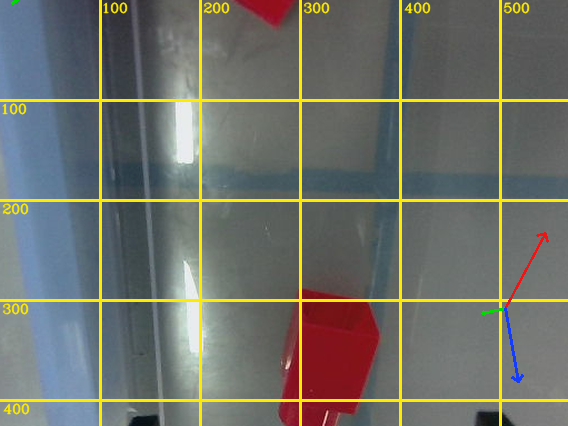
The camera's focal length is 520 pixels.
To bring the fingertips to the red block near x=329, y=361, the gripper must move 0.01 meters to the right, 0.01 meters up and 0.04 meters forward.
